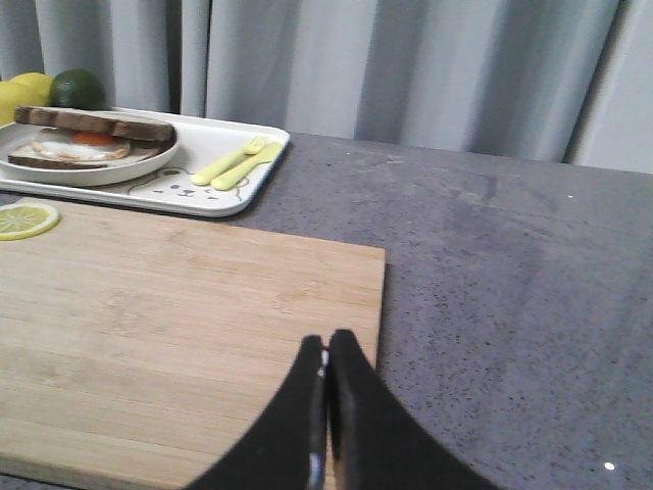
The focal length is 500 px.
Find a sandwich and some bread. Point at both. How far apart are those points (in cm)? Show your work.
Sandwich: at (76, 140), depth ≈ 53.7 cm
Bread: at (135, 128), depth ≈ 53.2 cm
Difference across the image ≈ 6.5 cm
Depth difference = 53.7 - 53.2 = 0.5 cm
Total distance = sqrt(difference across the image^2 + depth difference^2) = sqrt(6.5^2 + 0.5^2) = 6.5 cm
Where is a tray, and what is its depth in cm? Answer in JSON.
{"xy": [166, 189], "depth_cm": 52.1}
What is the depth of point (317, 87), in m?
0.743
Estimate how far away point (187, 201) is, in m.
0.501
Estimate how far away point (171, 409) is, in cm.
26.1
